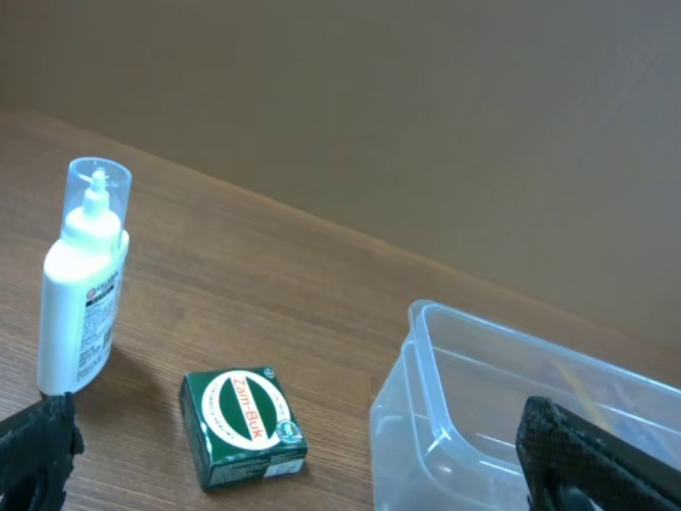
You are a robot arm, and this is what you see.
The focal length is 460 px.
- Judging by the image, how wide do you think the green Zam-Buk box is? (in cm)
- 6.3 centimetres
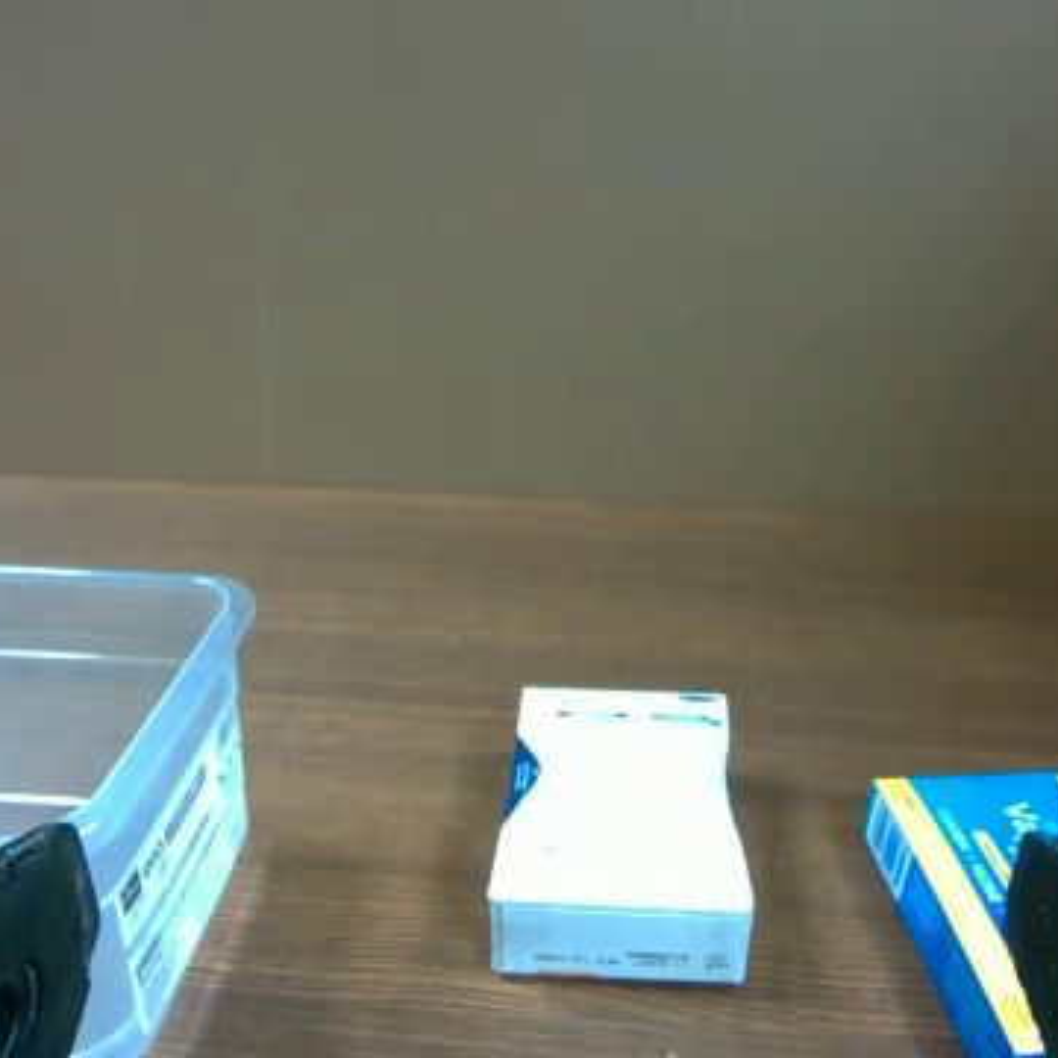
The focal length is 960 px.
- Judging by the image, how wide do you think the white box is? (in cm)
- 7.6 centimetres
